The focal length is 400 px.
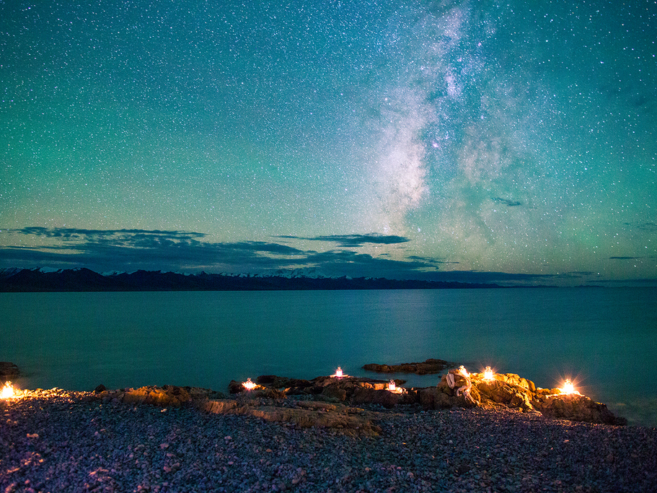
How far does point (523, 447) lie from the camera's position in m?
8.85

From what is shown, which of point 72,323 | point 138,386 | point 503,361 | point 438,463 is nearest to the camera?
point 438,463

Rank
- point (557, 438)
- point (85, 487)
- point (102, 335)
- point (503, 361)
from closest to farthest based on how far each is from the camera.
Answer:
point (85, 487) < point (557, 438) < point (503, 361) < point (102, 335)

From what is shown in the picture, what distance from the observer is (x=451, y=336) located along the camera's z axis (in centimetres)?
4512

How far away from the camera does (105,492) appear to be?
6.23 metres

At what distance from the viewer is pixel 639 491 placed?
668cm

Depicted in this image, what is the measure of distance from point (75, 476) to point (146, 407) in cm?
427

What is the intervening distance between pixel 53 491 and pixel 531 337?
47269 mm

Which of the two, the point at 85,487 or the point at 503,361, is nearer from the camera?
the point at 85,487

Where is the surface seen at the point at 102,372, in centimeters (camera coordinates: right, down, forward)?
(-1441, 808, 2502)

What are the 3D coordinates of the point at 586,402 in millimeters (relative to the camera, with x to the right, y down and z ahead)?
(8432, 5124, 13268)

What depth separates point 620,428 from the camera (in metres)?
10.4

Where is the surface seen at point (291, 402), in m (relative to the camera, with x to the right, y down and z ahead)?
(-1.22, 5.15, 13.10)

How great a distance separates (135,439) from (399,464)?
551cm

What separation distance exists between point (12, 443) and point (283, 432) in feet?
18.2

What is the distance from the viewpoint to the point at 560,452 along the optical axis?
851 cm

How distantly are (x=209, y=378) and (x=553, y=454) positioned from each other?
66.9ft

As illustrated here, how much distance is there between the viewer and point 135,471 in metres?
6.99

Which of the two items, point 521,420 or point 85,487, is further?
point 521,420

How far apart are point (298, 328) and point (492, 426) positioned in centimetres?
4514

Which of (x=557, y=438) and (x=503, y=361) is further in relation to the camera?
(x=503, y=361)

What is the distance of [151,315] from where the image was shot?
73419 mm

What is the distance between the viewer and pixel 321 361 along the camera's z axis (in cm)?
3104
